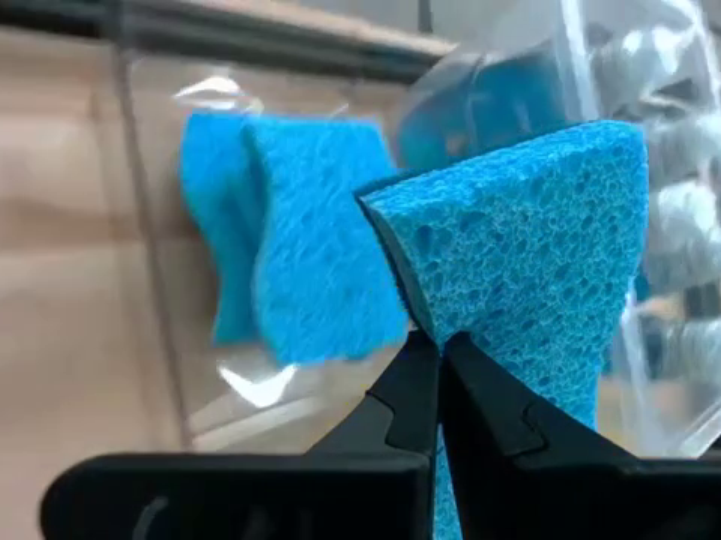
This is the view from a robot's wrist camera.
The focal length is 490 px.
Looking at this photo, what's the depth of the blue sponge at (532,246)? Report lengths in mm.

around 99 mm

Looking at this photo, what's the depth of the surface at (552,317)? Report lengths in mm.

around 106 mm

Looking at this photo, what's the depth of the surface at (143,207)? Report lengths in mm.

around 241 mm

Looking at this photo, what's the depth of the surface at (350,356)? Report lengths in mm.

around 215 mm

Looking at this photo, what's the depth of the surface at (18,266)? Report lengths in mm.

around 213 mm

Looking at this photo, what's the depth of the surface at (6,239)? Report lengths in mm.

around 212 mm

distance camera the surface at (229,194)
Report lengths in mm.

around 233 mm

Is the surface at (685,311) at less than 200 mm from the camera?

nope

